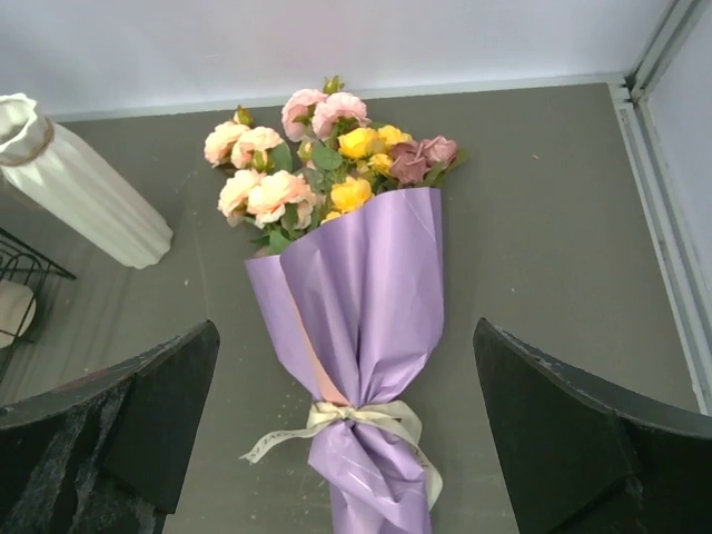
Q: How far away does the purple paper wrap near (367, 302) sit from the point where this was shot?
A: 0.425 m.
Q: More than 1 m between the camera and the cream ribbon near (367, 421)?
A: No.
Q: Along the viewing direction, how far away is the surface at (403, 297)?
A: 0.427 m.
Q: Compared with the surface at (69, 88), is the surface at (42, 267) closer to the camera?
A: Yes.
